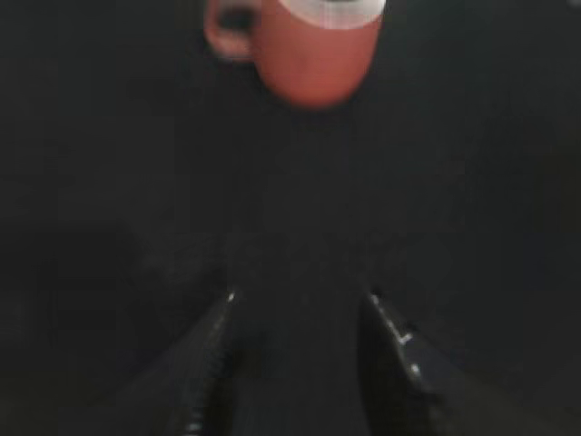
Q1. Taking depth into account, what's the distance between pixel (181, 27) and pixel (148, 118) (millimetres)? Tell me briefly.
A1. Pixel (148, 118) lies at a distance from pixel (181, 27) of about 91 millimetres.

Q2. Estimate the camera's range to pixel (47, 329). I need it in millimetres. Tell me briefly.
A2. Measured from the camera, pixel (47, 329) is 238 millimetres away.

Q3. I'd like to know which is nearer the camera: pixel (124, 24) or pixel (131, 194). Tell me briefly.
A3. Of pixel (124, 24) and pixel (131, 194), the shallower in depth is pixel (131, 194).

